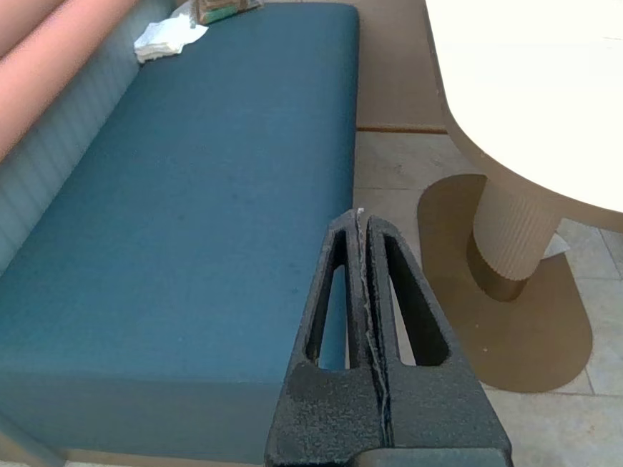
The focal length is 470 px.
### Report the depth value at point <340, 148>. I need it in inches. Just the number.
35.2

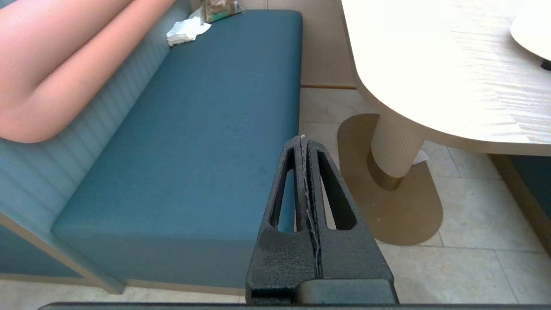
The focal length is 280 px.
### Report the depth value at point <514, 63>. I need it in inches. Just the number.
18.4

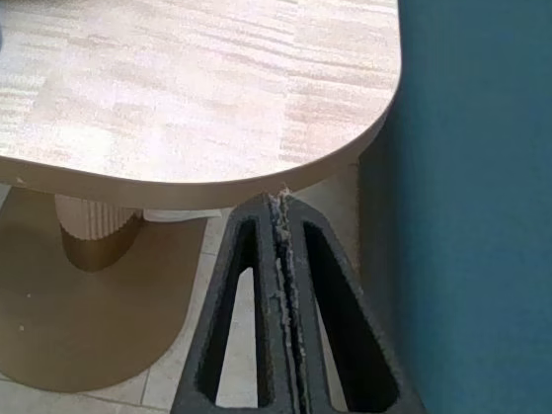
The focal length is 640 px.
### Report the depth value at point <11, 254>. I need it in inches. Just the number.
44.2

